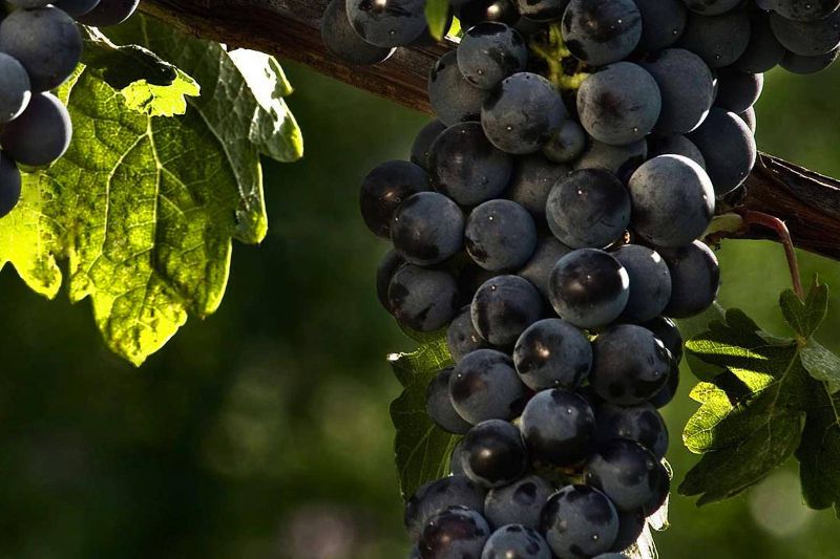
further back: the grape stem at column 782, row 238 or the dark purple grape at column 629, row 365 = the grape stem
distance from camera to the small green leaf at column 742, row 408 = 39 centimeters
